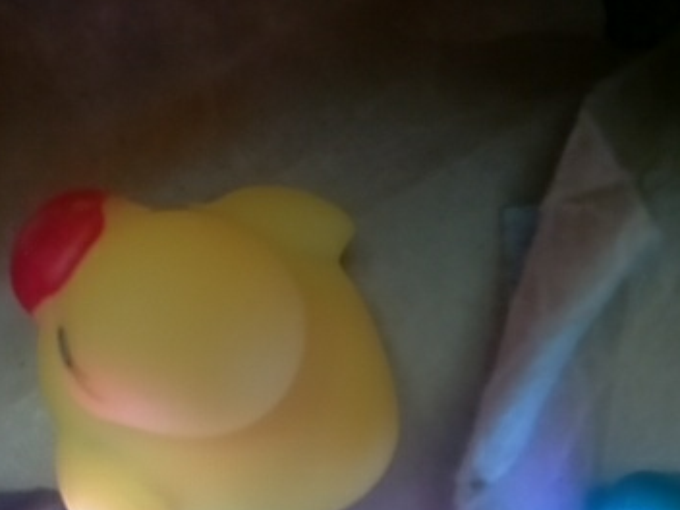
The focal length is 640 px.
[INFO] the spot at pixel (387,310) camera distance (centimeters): 7.0
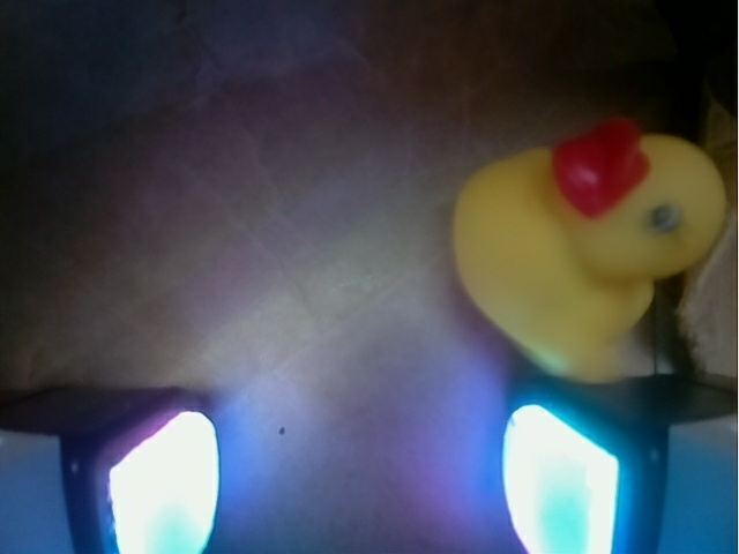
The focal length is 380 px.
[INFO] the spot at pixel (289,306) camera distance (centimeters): 5.8
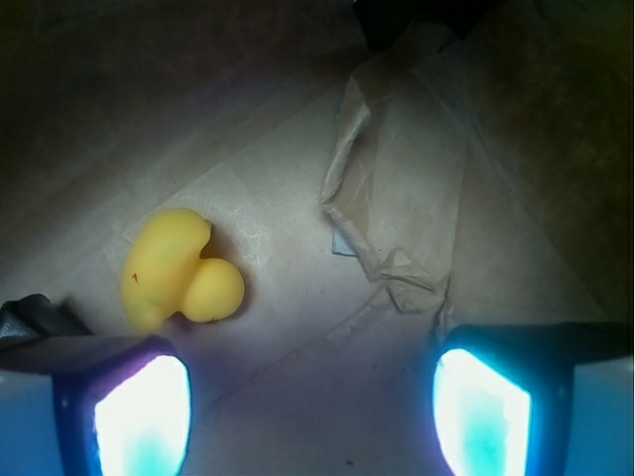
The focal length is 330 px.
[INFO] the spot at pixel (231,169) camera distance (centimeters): 10.3
